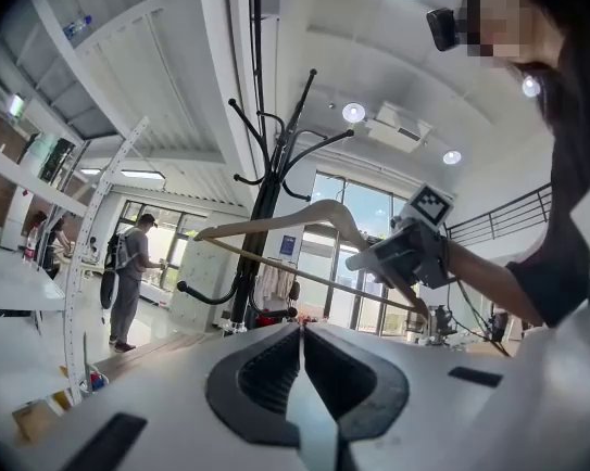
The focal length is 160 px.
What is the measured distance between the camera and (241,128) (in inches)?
66.65

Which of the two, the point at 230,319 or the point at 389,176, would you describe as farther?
the point at 389,176

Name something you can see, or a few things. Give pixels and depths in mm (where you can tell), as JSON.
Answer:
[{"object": "coat rack", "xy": [267, 195], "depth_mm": 414}, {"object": "hanger", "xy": [278, 221]}]

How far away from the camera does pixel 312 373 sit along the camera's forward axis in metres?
0.085

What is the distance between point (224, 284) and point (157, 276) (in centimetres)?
217.4

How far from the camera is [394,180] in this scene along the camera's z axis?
185.10 inches

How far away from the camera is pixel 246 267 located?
0.363 meters

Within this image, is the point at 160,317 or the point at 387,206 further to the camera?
the point at 387,206

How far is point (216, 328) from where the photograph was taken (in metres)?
3.183

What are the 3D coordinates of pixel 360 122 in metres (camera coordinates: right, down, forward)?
(1.744, -3.120, 3.796)

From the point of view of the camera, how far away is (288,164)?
443mm

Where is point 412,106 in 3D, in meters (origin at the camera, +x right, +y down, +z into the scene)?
(2.764, -3.129, 2.821)

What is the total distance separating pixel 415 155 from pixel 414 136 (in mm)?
1493

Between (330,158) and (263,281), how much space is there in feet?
12.804

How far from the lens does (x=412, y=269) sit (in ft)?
0.740

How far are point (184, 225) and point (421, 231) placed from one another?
201.78 inches

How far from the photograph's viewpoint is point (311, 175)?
4473 millimetres

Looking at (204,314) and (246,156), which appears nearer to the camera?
(246,156)
